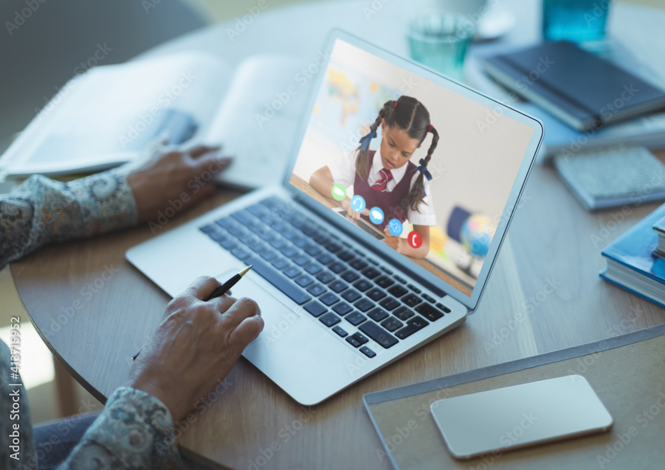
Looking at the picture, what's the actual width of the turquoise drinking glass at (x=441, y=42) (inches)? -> About 3.1in.
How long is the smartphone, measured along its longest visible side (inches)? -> Estimated 5.4in.
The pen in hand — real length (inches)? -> Roughly 5.7in at its longest.
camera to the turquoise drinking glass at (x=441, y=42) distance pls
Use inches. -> Depth: 42.8in.
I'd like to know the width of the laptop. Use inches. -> It's about 13.6in across.
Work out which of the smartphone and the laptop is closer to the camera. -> It's the smartphone.
